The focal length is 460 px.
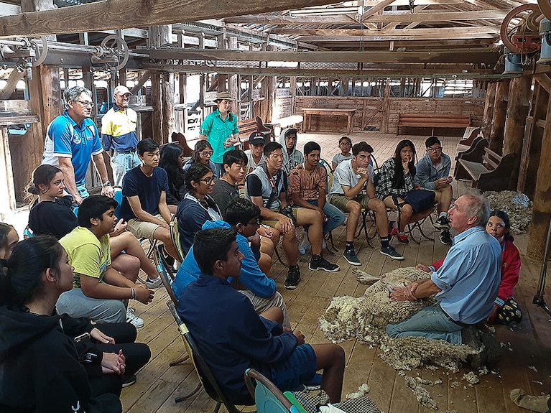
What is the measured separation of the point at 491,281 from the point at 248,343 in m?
1.59

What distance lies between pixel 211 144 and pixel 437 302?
12.7ft

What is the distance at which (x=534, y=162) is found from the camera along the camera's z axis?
6.30 metres

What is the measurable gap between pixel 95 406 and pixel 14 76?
4668 millimetres

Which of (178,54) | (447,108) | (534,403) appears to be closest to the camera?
(534,403)

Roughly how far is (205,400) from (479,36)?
1218 cm

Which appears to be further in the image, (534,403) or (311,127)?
(311,127)

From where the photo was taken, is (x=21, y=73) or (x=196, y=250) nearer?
(x=196, y=250)

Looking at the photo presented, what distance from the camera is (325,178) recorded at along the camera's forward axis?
15.4 ft

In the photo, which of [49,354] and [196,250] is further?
[196,250]

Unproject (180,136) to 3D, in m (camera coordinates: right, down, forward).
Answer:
(-1.51, -1.11, 7.41)

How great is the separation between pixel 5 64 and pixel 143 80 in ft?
8.55

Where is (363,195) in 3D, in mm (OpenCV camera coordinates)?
(933, -115, 4951)

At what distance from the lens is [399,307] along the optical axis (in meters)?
3.05

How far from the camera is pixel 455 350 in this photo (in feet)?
9.11

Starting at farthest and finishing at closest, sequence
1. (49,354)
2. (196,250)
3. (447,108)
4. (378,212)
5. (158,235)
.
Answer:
(447,108), (378,212), (158,235), (196,250), (49,354)

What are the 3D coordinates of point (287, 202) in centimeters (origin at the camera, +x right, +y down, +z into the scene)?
(12, -4, 459)

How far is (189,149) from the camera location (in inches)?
294

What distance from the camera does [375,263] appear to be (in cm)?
456

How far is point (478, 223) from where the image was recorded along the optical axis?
2.67 meters

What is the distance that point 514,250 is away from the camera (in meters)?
3.22

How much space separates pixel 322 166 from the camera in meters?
4.90

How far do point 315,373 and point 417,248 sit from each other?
327 centimetres
